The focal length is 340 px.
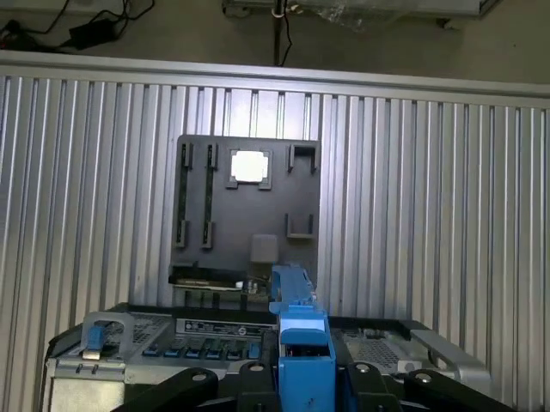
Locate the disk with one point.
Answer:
(304, 344)

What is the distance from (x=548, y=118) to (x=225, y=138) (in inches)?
19.42

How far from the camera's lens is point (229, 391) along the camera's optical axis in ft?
0.303

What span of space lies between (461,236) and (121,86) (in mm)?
544

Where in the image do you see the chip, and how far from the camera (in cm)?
(250, 166), 46.9 cm

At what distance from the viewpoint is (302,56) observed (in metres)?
1.365

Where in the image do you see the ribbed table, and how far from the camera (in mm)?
[430, 207], 494 mm

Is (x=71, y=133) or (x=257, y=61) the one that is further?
(x=257, y=61)

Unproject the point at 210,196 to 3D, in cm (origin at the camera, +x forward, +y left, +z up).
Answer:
(47.4, 9.0, 1.9)

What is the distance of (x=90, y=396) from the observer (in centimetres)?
30.5

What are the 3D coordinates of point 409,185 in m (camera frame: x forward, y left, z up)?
(0.497, -0.199, 0.036)

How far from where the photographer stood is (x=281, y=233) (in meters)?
0.478

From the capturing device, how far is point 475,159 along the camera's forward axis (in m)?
0.503

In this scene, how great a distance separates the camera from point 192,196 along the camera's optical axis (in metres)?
0.476

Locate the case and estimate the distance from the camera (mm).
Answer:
(129, 338), 337 mm

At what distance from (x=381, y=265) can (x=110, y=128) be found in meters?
0.439

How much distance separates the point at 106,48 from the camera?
4.369 ft

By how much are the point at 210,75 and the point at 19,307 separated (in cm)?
42.7

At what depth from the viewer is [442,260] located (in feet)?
1.606

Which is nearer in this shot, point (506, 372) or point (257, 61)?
point (506, 372)

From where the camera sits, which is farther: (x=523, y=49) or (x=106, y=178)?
(x=523, y=49)
